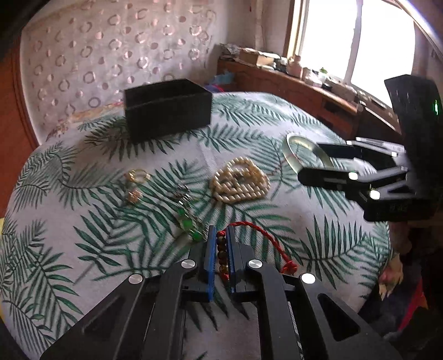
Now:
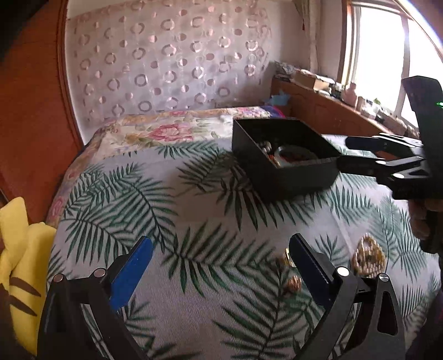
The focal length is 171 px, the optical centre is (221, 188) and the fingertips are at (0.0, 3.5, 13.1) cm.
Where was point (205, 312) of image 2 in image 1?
[70, 220]
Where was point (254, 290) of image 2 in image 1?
[103, 202]
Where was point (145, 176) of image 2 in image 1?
[65, 146]
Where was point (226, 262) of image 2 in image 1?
[92, 185]
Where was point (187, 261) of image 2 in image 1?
[71, 188]
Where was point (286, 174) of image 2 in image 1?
[132, 114]
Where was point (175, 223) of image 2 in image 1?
[71, 168]
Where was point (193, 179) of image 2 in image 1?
[91, 140]
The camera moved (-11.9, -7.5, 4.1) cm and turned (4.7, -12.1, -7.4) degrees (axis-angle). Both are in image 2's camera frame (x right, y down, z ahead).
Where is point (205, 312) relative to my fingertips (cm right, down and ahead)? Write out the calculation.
Same point in image 1: (70, 220)
Lens distortion: too large to triangulate
Depth by eye ≈ 11.1 cm
Right of the camera ≈ -1.3 cm
Down from the camera ≈ 10.1 cm
Offset = (right, down, depth) − fingertips = (-1.3, 10.1, 11.1) − (0.0, 3.5, 13.1) = (-1.3, 6.6, -2.0) cm
Between the fingers? no
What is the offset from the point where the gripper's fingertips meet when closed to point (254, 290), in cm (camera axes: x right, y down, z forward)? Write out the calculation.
Same point in image 1: (103, 202)
Lens distortion: too large to triangulate
Depth by eye ≈ 12.7 cm
Right of the camera ≈ 2.8 cm
Down from the camera ≈ 8.8 cm
Offset = (right, down, depth) − fingertips = (2.8, 8.8, 12.7) − (0.0, 3.5, 13.1) = (2.8, 5.3, -0.4) cm
Between the fingers? no
